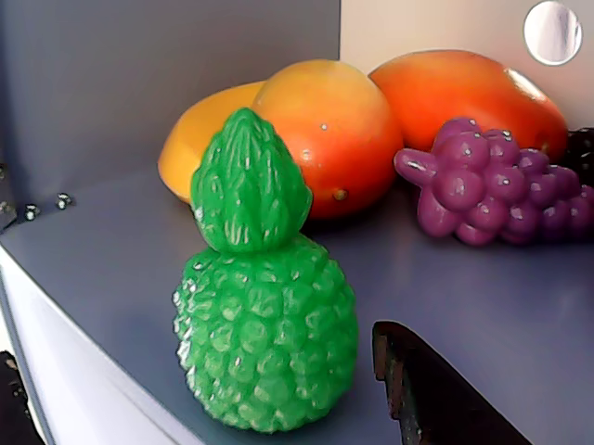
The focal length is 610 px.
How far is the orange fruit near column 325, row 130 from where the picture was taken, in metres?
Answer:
The depth is 0.217 metres.
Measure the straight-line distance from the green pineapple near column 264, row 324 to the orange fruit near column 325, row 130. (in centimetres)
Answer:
Around 10.9 centimetres.
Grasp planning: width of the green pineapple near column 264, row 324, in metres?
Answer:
That'd be about 0.036 metres.
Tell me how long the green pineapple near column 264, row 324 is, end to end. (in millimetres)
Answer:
close to 63 millimetres
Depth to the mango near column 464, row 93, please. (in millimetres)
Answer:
Depth: 262 millimetres.
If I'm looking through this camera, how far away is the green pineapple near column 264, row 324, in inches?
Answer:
Maybe 4.9 inches.
